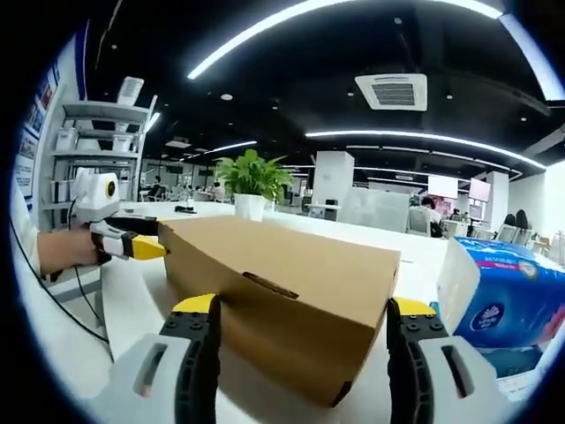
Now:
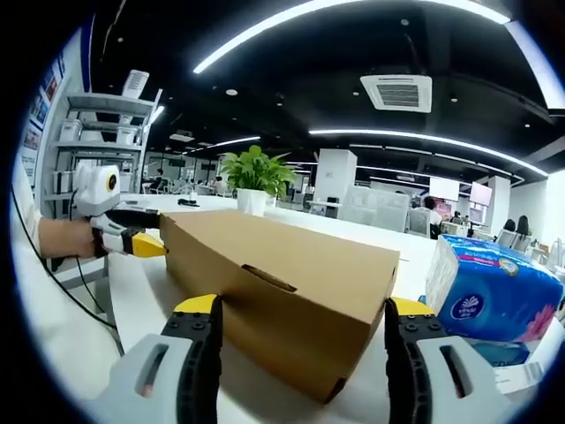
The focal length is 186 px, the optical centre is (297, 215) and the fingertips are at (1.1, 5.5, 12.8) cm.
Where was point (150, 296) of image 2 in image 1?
[149, 300]
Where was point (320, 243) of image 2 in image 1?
[319, 246]
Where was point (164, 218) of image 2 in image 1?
[162, 226]
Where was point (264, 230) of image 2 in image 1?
[263, 235]
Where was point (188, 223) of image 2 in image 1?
[186, 230]
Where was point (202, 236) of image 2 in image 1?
[200, 243]
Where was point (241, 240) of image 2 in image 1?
[240, 246]
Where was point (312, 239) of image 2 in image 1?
[312, 243]
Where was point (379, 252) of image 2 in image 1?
[380, 253]
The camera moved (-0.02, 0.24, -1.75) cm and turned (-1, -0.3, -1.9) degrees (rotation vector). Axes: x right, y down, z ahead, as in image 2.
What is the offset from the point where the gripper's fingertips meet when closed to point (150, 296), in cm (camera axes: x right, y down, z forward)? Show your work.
Match in image 1: (149, 300)
Lens distortion: too large to triangulate
Depth ≈ 16.0 cm
Right of the camera ≈ -18.4 cm
Down from the camera ≈ 10.1 cm
From the fingertips = (right, down, depth) - fingertips = (-18.4, 10.1, 16.0) - (1.1, 5.5, 12.8) = (-19.5, 4.6, 3.2) cm
Between the fingers? no
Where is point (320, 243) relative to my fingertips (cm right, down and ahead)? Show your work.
Match in image 1: (319, 246)
Lens distortion: small
Without the rotation = (319, 246) rotated by (1, 0.3, 1.9) degrees = (319, 243)
Parallax in x = 319 - 320 = -1 px, too small to triangulate
Depth ≈ 17.8 cm
Right of the camera = (x - centre x) · depth / focal length = (320 - 297) · 17.8 / 186 = 2.2 cm
Down from the camera = (y - centre y) · depth / focal length = (243 - 215) · 17.8 / 186 = 2.7 cm
From the fingertips = (right, down, depth) - fingertips = (2.2, 2.7, 17.8) - (1.1, 5.5, 12.8) = (1.1, -2.8, 5.0) cm
Between the fingers? no
